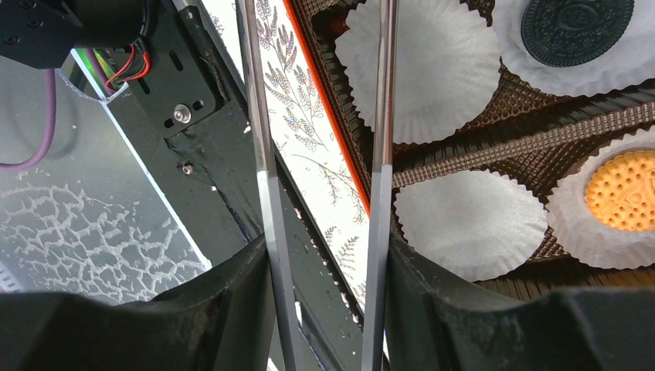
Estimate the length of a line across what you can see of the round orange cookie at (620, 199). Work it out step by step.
Actual span: about 4.4 cm
Endpoints: (620, 155), (620, 229)
Apparent span = 229 - 155 = 74 px
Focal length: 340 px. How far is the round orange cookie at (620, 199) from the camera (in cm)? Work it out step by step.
Depth = focal length * actual span / apparent span = 340 * 4.4 / 74 = 20.2 cm
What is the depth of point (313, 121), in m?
0.246
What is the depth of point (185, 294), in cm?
7.3
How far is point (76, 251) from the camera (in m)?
0.393
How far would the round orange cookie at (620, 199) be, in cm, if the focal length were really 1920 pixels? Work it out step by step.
Depth = focal length * actual span / apparent span = 1920 * 4.4 / 74 = 114.2 cm
